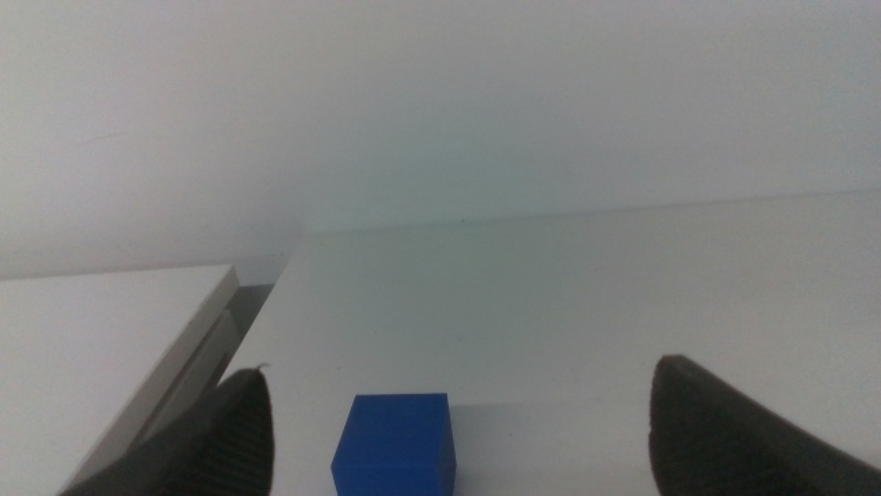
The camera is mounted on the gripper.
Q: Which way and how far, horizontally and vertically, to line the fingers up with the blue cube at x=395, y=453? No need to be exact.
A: 2 centimetres left, then 13 centimetres down.
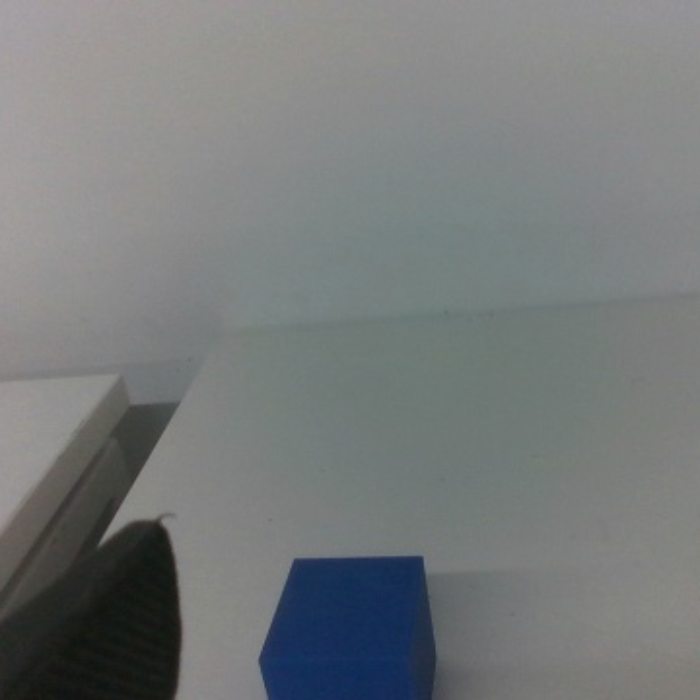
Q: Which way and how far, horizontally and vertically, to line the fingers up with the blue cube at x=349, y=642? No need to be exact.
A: 3 centimetres left, then 13 centimetres down.
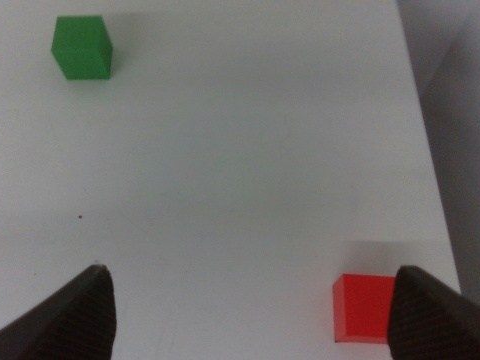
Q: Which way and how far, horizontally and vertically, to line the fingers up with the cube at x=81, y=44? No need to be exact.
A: 16 centimetres left, then 4 centimetres up.
